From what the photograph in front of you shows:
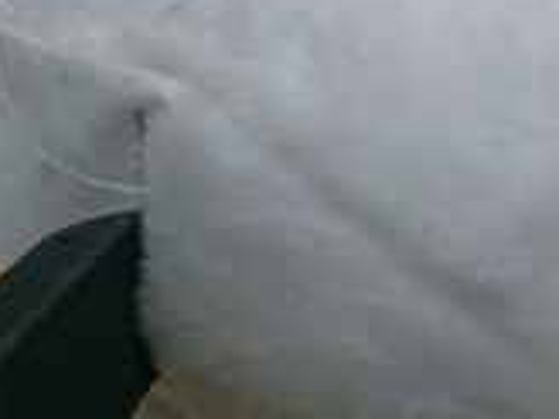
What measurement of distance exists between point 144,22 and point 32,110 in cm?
1.6

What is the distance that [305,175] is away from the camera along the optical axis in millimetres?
78

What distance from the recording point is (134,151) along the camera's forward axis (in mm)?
81

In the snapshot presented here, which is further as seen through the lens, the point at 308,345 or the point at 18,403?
the point at 308,345

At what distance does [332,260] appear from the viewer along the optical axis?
0.078 m

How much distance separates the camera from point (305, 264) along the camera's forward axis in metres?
0.080

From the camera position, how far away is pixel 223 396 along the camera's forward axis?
89mm

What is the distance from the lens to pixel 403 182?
0.077 m

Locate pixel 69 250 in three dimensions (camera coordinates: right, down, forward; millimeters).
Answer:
(-21, 4, 78)

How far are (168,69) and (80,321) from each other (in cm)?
2.7

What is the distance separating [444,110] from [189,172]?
0.028 metres

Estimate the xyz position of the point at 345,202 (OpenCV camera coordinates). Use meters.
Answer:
(0.007, -0.001, 0.077)

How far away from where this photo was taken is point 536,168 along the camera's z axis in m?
0.076

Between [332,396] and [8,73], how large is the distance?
0.051m

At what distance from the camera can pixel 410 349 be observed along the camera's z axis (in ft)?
0.260

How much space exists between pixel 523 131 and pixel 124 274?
0.046 m

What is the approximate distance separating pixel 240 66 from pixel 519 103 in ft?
0.102

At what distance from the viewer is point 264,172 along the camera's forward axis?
0.075 m

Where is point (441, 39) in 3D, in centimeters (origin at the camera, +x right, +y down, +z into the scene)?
(1.8, -1.9, 8.1)
